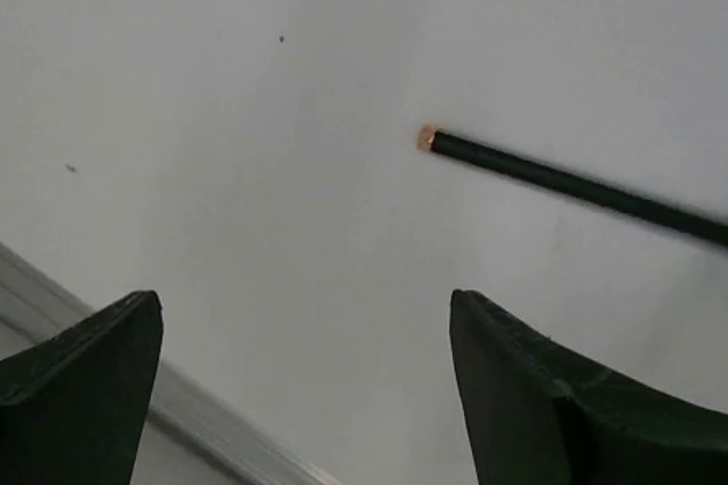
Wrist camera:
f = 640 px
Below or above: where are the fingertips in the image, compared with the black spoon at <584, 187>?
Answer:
Below
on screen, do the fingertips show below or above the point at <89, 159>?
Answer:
Below
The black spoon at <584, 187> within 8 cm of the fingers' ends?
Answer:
No
